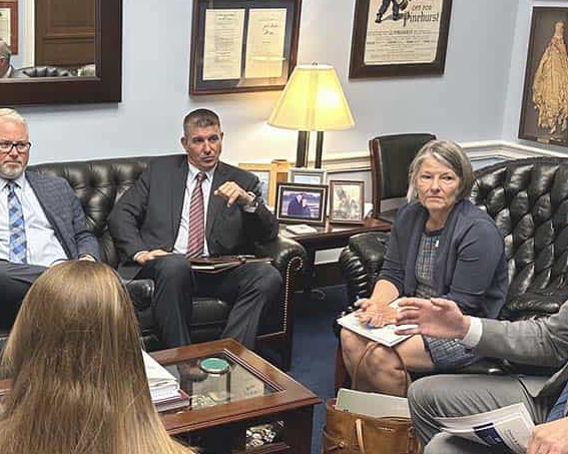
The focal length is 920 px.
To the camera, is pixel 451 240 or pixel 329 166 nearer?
pixel 451 240

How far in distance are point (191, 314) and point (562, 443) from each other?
6.30ft

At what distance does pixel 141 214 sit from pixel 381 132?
168 centimetres

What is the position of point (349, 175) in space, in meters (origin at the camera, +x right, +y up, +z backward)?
(0.35, 0.28, -5.07)

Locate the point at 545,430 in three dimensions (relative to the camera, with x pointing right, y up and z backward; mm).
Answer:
(604, -471, -2142)

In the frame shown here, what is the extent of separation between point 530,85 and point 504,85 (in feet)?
0.64

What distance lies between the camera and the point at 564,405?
241 centimetres

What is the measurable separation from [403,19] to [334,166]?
2.86ft

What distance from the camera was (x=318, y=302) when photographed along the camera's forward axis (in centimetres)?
494

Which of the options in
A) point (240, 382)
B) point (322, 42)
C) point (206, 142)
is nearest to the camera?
point (240, 382)

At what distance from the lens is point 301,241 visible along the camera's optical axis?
4204 millimetres

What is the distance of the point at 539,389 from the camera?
273 centimetres

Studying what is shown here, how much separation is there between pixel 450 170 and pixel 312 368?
1220 millimetres

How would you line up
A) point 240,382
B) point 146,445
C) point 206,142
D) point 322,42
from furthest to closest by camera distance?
point 322,42 → point 206,142 → point 240,382 → point 146,445

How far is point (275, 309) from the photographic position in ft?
13.0

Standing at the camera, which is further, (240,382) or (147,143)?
(147,143)

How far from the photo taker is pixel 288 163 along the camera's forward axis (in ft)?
15.4

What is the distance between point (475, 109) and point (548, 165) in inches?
52.4

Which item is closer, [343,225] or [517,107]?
[343,225]

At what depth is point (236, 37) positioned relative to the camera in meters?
4.50

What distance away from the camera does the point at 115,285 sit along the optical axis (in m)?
1.32

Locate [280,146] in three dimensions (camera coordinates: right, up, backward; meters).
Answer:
(-0.02, 0.42, -4.85)

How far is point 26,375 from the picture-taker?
1.29 metres
